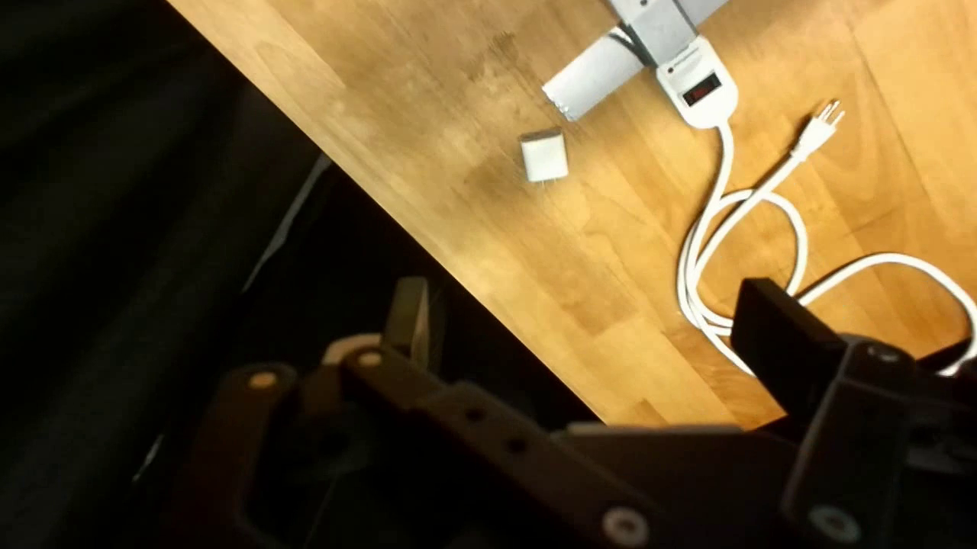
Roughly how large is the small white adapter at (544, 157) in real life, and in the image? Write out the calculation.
True size ≈ 4.8 cm
Edge pixels: (541, 131), (548, 180)
Size in pixels = √((548 - 541)² + (180 - 131)²) = 49 px
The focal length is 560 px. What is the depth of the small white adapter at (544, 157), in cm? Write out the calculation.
Depth = focal length · true size / size in pixels = 560 · 4.8 / 49 = 54.9 cm
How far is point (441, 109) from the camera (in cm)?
55.3
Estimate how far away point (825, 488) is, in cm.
7.2
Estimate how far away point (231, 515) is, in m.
0.08
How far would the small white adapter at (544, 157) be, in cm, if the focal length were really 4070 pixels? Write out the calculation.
Depth = focal length · true size / size in pixels = 4070 · 4.8 / 49 = 398.7 cm
